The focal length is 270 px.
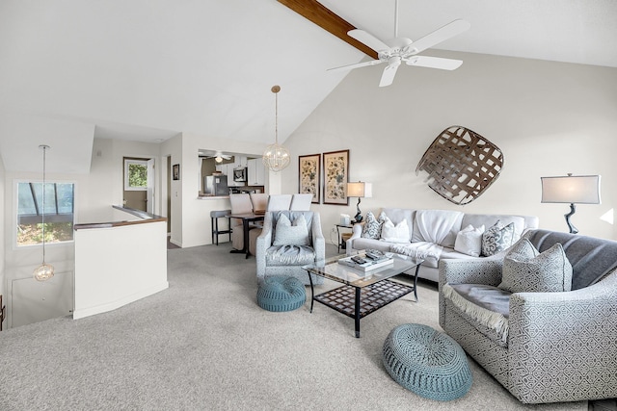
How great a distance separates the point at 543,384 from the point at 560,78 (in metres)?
3.38

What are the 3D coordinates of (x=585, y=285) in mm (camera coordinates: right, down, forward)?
(1716, 496, 1683)

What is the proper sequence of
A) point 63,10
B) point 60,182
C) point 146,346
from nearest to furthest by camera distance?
point 146,346, point 63,10, point 60,182

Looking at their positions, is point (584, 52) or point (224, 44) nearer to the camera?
point (584, 52)

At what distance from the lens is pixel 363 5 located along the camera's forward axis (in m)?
3.17

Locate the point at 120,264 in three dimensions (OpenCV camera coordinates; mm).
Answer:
(-1871, 587, 2711)

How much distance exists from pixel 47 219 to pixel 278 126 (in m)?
4.82

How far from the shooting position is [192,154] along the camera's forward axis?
534 centimetres

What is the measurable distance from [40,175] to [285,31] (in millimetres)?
5029

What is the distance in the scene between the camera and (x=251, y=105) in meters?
5.11

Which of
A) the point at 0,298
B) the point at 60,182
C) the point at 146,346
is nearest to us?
the point at 146,346

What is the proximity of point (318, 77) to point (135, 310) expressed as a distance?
459 cm

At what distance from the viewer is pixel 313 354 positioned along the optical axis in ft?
6.34

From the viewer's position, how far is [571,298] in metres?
1.45

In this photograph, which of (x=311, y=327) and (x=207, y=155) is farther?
(x=207, y=155)

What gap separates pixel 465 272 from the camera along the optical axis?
2137 millimetres

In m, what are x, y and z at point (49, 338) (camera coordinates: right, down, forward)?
(-1.99, 1.03, 2.09)

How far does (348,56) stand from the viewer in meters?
4.83

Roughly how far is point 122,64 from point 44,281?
4.07 metres

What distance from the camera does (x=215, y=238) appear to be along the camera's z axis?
230 inches

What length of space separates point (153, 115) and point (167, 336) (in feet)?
12.3

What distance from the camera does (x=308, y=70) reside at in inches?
189

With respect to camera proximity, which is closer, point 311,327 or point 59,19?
point 311,327
